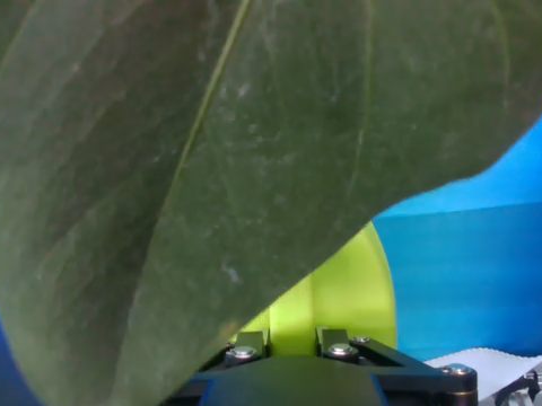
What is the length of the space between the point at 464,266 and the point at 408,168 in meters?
0.537

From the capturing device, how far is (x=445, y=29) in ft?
0.263

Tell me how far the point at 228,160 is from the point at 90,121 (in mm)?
27

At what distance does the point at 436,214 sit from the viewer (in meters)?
0.548

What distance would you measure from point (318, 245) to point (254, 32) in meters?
0.053

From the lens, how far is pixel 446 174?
101mm

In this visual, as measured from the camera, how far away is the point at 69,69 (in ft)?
0.262

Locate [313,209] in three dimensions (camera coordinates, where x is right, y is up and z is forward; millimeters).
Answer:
(9, -1, 113)

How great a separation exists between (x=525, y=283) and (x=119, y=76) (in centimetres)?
63.4

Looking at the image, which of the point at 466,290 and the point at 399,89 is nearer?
the point at 399,89

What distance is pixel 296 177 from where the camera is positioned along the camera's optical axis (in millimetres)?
107

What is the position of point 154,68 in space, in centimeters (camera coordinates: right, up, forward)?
(-1.9, 2.2, 8.4)

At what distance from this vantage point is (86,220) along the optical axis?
9.8cm

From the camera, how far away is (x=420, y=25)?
8.1cm

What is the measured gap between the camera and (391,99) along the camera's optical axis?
92mm

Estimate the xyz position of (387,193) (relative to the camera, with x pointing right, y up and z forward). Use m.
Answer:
(0.026, 0.002, 0.110)

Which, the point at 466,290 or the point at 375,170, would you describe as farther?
the point at 466,290

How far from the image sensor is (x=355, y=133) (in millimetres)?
99

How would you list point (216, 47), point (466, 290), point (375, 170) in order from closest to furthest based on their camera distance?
point (216, 47) < point (375, 170) < point (466, 290)

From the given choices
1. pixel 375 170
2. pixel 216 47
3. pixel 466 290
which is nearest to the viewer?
pixel 216 47

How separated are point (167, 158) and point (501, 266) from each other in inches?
22.83

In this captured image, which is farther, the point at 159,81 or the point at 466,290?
the point at 466,290
